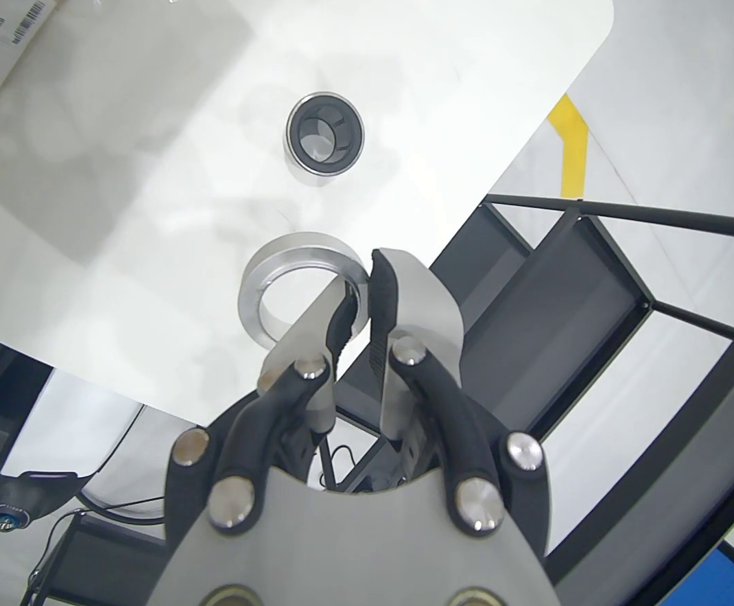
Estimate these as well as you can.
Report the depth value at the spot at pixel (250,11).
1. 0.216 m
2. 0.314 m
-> 1
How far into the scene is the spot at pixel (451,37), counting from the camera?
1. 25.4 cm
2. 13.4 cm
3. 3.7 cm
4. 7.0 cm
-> 1
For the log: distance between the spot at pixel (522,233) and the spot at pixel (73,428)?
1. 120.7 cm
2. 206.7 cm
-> 1
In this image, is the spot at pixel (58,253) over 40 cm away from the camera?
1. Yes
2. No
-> 2
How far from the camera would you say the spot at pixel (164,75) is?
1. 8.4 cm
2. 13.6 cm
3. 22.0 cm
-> 3
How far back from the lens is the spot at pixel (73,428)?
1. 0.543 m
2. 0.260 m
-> 1
